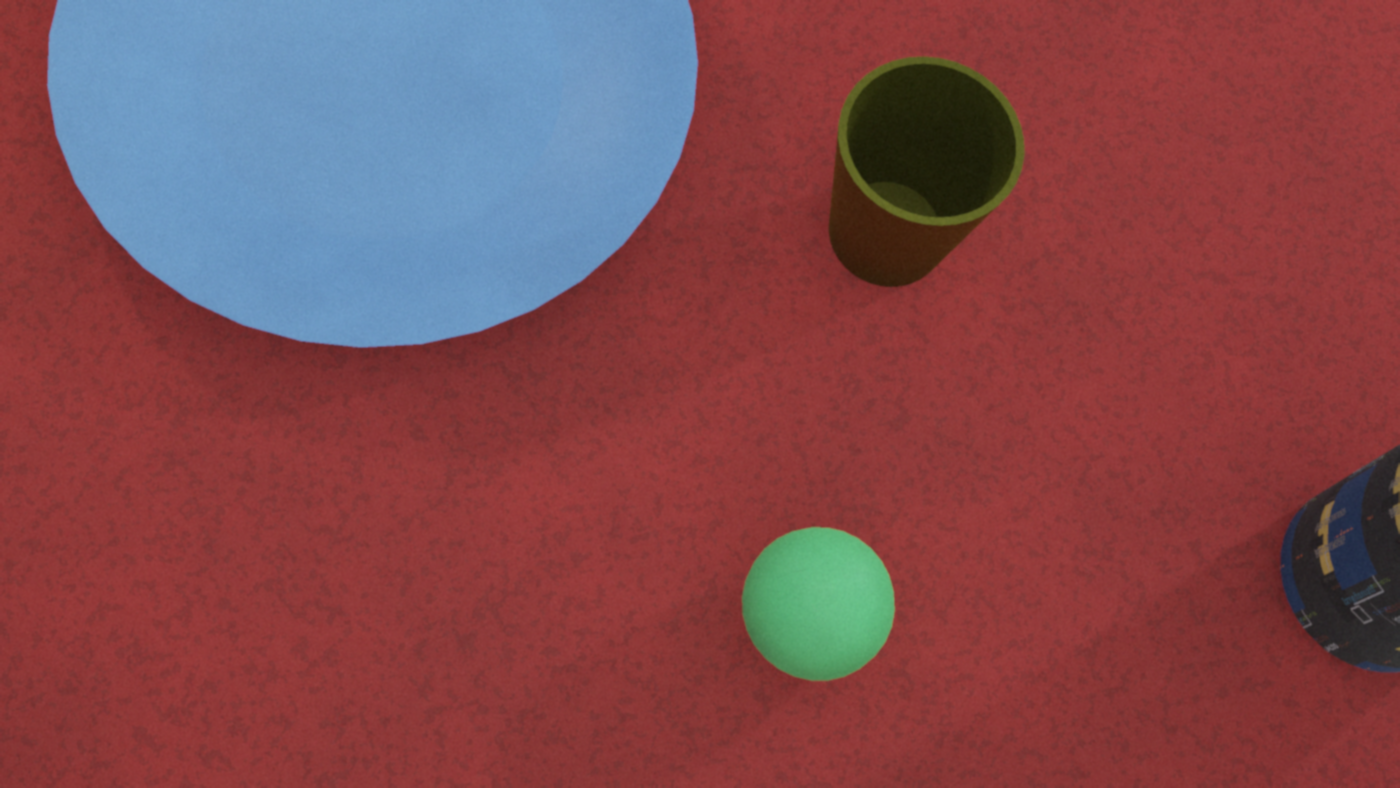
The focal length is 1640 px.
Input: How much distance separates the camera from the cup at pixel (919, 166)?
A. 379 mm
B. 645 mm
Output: B
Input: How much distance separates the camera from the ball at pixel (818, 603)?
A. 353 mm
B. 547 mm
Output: B
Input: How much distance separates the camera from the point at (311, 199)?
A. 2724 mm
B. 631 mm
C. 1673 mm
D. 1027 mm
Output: B
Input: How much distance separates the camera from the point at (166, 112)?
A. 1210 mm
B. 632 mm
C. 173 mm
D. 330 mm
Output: B
